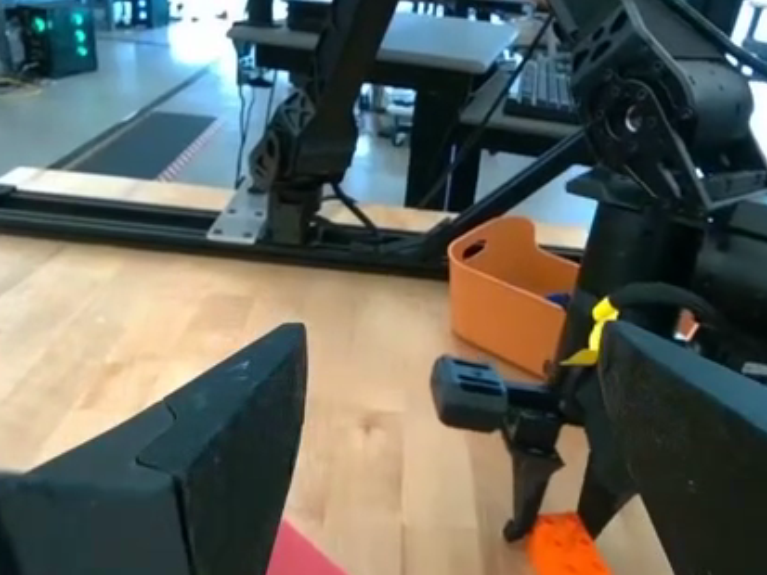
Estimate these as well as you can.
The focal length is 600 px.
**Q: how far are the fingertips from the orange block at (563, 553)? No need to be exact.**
approx 11 inches

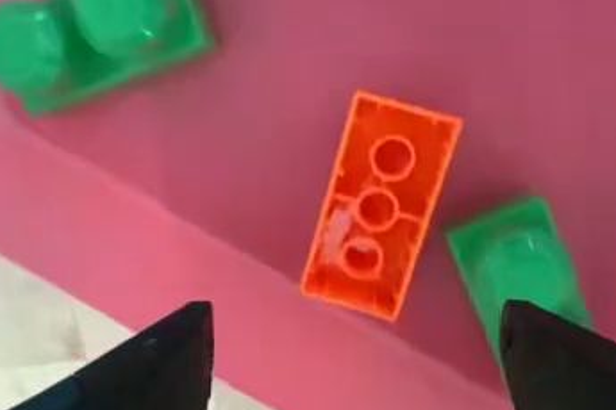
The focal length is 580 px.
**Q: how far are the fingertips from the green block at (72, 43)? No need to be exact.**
approx 5 inches

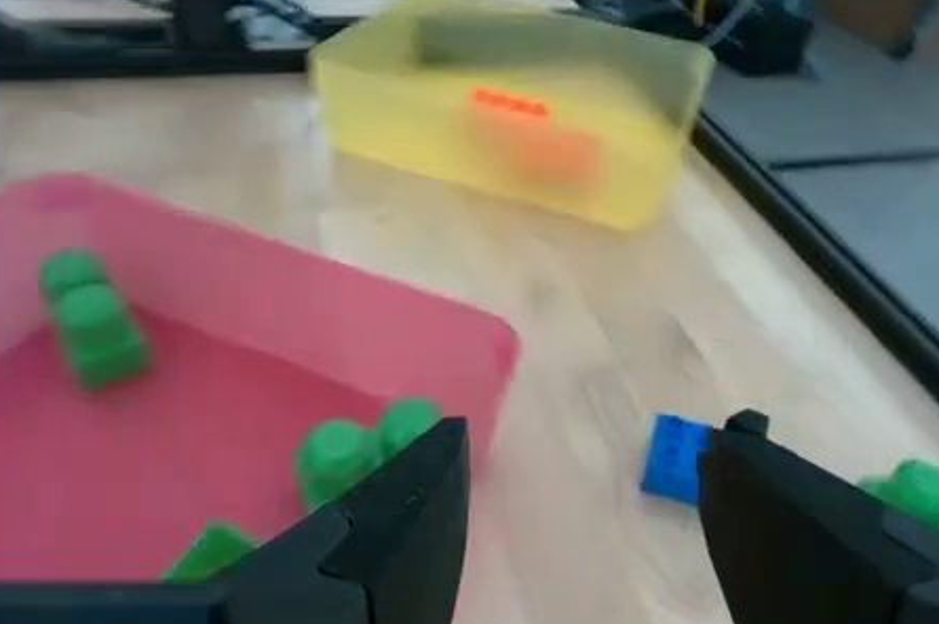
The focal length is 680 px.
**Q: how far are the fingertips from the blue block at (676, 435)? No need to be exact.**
approx 8 inches

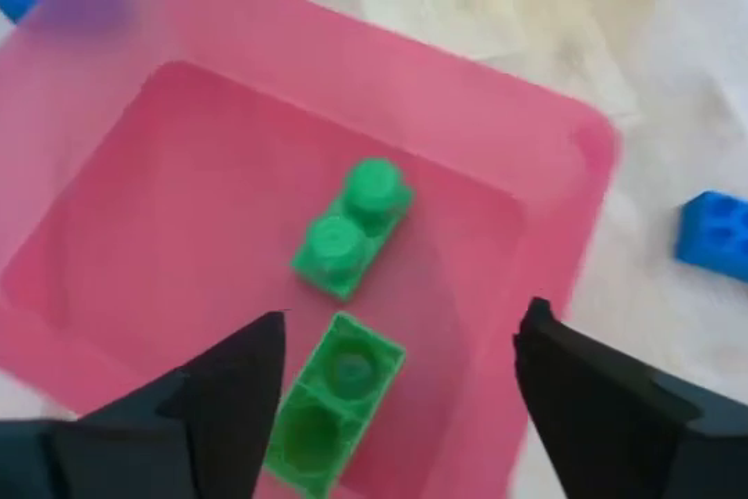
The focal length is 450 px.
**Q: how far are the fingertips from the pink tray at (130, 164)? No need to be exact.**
approx 8 inches

